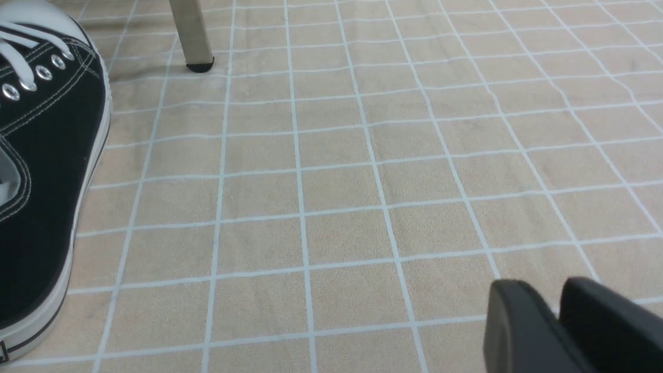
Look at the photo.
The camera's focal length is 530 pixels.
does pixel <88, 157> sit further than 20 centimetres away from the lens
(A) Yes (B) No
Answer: A
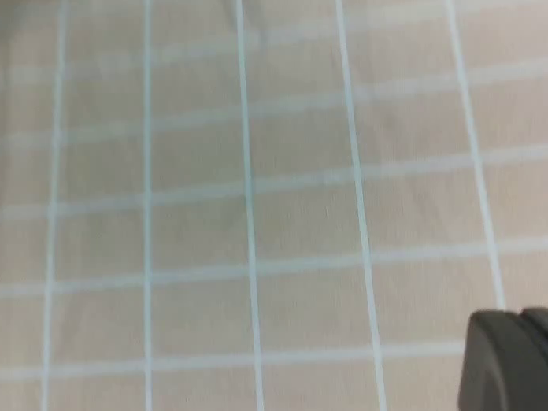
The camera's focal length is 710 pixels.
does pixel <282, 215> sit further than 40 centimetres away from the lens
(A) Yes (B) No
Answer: B
